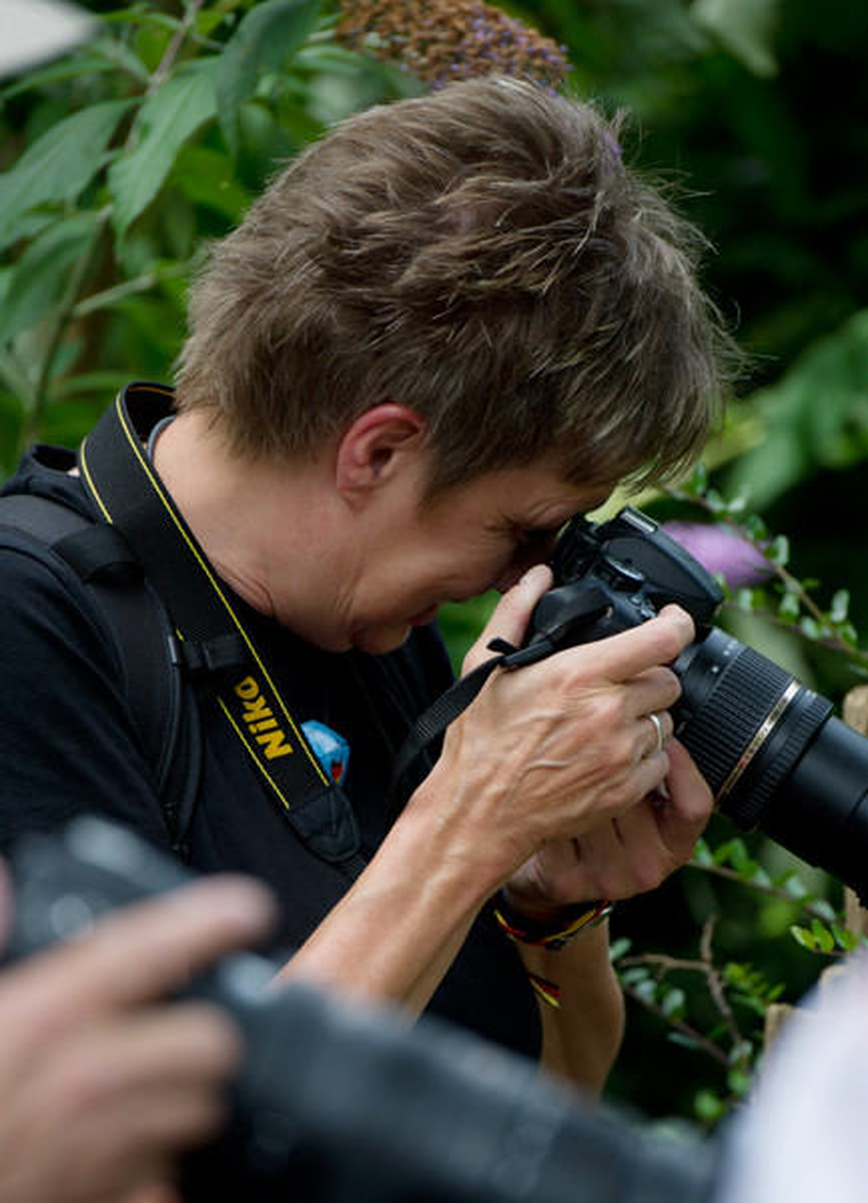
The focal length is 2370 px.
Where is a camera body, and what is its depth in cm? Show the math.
Location: (622, 578)
Opposite edges: (540, 600), (704, 570)
Size in pixels = √((704 − 540)² + (600 − 570)²) = 167 px
Physical size ≈ 7.5 cm
Depth = focal length × physical size / size in pixels = 2370 × 7.5 / 167 = 106.4 cm
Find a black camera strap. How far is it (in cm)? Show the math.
Location: (211, 622)
Opposite edges: (103, 418), (351, 879)
Size in pixels = √((351 − 103)² + (879 − 418)²) = 523 px
Physical size ≈ 22.8 cm
Depth = focal length × physical size / size in pixels = 2370 × 22.8 / 523 = 103.3 cm
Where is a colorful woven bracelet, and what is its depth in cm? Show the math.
Location: (552, 929)
Opposite edges: (498, 925), (610, 913)
Size in pixels = √((610 − 498)² + (925 − 913)²) = 113 px
Physical size ≈ 5.3 cm
Depth = focal length × physical size / size in pixels = 2370 × 5.3 / 113 = 111.2 cm
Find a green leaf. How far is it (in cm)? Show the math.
Location: (161, 139)
Opposite edges: (115, 227), (209, 59)
Size in pixels = √((209 − 115)² + (227 − 59)²) = 193 px
Physical size ≈ 9.5 cm
Depth = focal length × physical size / size in pixels = 2370 × 9.5 / 193 = 116.7 cm
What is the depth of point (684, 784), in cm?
108.1
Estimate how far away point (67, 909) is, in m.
0.648
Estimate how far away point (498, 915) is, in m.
1.125
